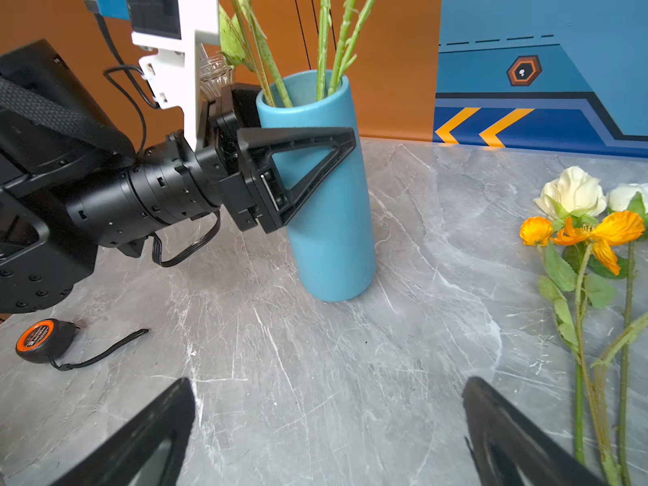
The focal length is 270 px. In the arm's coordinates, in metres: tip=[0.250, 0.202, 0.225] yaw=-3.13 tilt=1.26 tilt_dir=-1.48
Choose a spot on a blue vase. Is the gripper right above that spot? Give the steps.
Blue vase: pixel (330, 228)
Where the gripper would land: (379, 470)
Offset right in the picture ≈ -0.012 m
Offset up in the picture ≈ 0.153 m
Picture right, in the arm's axes = (cos(yaw), sin(yaw)) = (cos(-3.13), sin(-3.13)) = (-1.000, -0.012)
Picture up, in the arm's axes = (-sin(yaw), cos(yaw)) = (0.012, -1.000)
Move = offset right × picture right + offset up × picture up = -0.012 × (-1.000, -0.012) + 0.153 × (0.012, -1.000) = (0.014, -0.153) m
New position = tip + move = (0.250, 0.202) + (0.014, -0.153) = (0.264, 0.049) m
Distance to move = √(0.014² + (-0.153)²) = 0.154 m
Lined up (within 0.02 m)? 0.154 ≥ 0.02, so no
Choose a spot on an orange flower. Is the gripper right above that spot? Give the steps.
Orange flower: pixel (622, 227)
Where the gripper would land: (379, 470)
Offset right in the picture ≈ 0.265 m
Offset up in the picture ≈ 0.160 m
Picture right, in the arm's axes = (cos(yaw), sin(yaw)) = (cos(-3.13), sin(-3.13)) = (-1.000, -0.012)
Picture up, in the arm's axes = (-sin(yaw), cos(yaw)) = (0.012, -1.000)
Move = offset right × picture right + offset up × picture up = 0.265 × (-1.000, -0.012) + 0.160 × (0.012, -1.000) = (-0.263, -0.163) m
New position = tip + move = (0.250, 0.202) + (-0.263, -0.163) = (-0.013, 0.039) m
Distance to move = √((-0.263)² + (-0.163)²) = 0.309 m
Lined up (within 0.02 m)? 0.309 ≥ 0.02, so no
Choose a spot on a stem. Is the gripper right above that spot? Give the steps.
Stem: pixel (630, 270)
Where the gripper would land: (379, 470)
Offset right in the picture ≈ 0.289 m
Offset up in the picture ≈ 0.146 m
Picture right, in the arm's axes = (cos(yaw), sin(yaw)) = (cos(-3.13), sin(-3.13)) = (-1.000, -0.012)
Picture up, in the arm's axes = (-sin(yaw), cos(yaw)) = (0.012, -1.000)
Move = offset right × picture right + offset up × picture up = 0.289 × (-1.000, -0.012) + 0.146 × (0.012, -1.000) = (-0.287, -0.149) m
New position = tip + move = (0.250, 0.202) + (-0.287, -0.149) = (-0.037, 0.053) m
Distance to move = √((-0.287)² + (-0.149)²) = 0.323 m
Lined up (within 0.02 m)? 0.323 ≥ 0.02, so no
